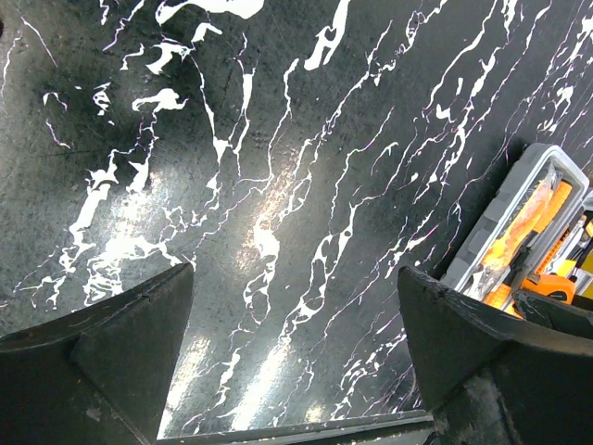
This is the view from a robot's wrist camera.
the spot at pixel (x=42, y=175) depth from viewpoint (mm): 153
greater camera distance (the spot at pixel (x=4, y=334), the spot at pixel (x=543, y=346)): spot at pixel (x=4, y=334)
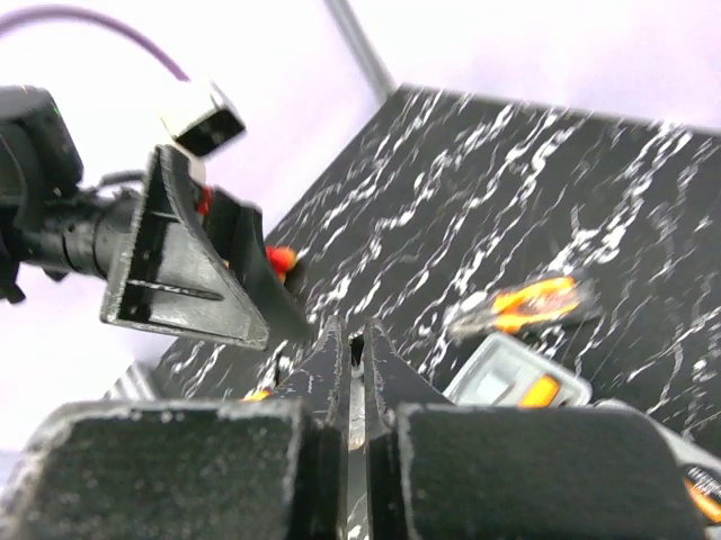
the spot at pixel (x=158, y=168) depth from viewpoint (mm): 237
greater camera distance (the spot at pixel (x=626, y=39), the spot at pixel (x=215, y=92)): spot at pixel (x=626, y=39)
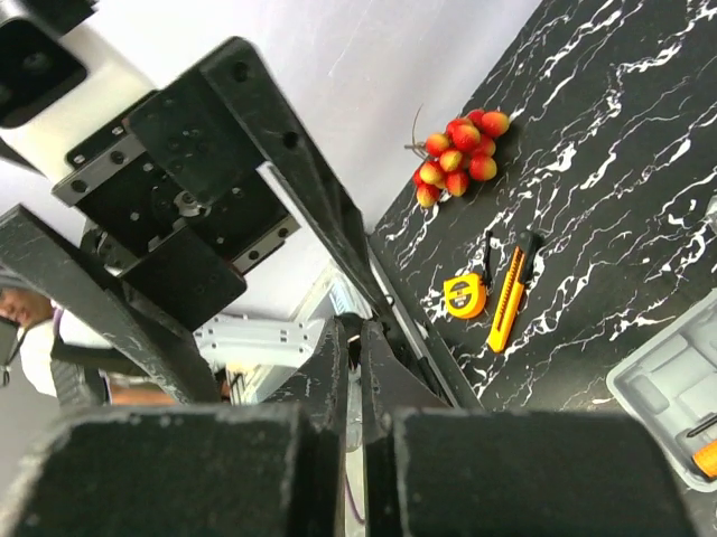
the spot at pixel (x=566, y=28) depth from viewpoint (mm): 611
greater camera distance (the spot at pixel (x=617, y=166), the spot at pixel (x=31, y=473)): spot at pixel (x=617, y=166)
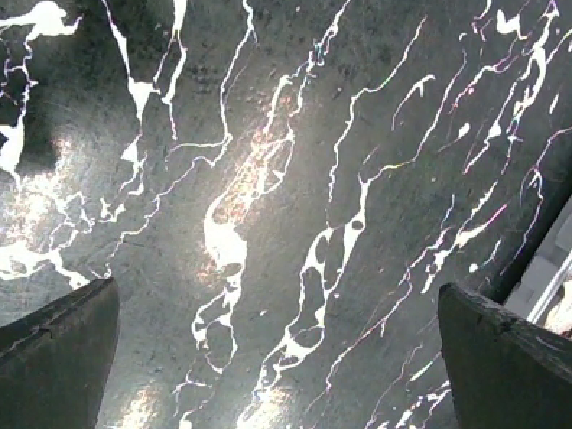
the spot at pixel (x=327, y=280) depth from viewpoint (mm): 260
